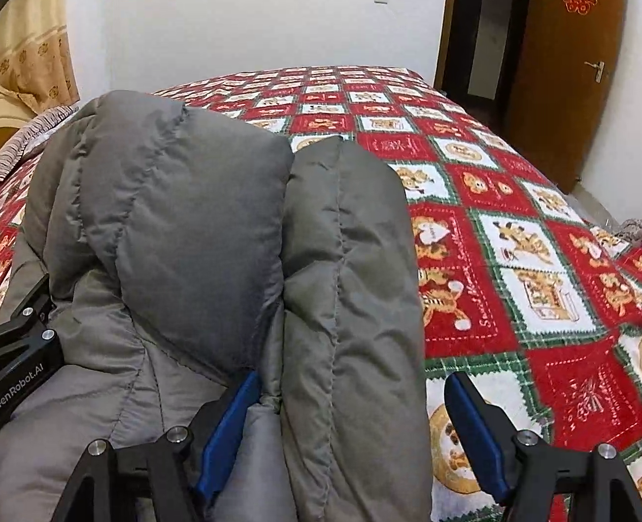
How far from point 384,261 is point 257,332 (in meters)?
0.057

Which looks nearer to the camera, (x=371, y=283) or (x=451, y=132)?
(x=371, y=283)

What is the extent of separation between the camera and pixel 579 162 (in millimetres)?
1331

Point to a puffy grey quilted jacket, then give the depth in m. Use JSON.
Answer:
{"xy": [212, 231], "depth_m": 0.112}

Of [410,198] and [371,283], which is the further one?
[410,198]

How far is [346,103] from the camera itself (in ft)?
1.646

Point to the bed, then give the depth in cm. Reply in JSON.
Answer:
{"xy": [522, 261], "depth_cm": 19.2}

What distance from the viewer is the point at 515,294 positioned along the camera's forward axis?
0.169m

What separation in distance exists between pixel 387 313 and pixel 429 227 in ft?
0.456

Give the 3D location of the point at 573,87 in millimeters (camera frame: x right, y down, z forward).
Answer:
(1571, -1217, 1201)

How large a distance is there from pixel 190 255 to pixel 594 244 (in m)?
0.342

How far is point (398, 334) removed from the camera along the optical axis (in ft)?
0.325

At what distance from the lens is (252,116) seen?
18.42 inches

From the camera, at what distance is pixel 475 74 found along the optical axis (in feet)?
9.161

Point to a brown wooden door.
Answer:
(571,53)

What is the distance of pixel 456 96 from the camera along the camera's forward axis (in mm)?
2958

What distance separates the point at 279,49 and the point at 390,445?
209.1cm

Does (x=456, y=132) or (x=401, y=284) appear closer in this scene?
(x=401, y=284)

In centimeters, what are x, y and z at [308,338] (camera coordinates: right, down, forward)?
(-0.5, 2.7, 10.4)

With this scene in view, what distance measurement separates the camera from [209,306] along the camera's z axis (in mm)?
110
